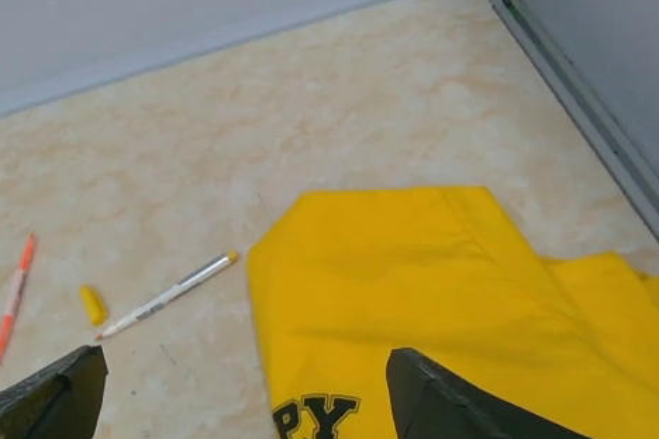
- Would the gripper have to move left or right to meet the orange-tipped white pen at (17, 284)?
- left
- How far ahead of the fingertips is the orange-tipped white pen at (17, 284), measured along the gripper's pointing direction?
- Around 24cm forward.
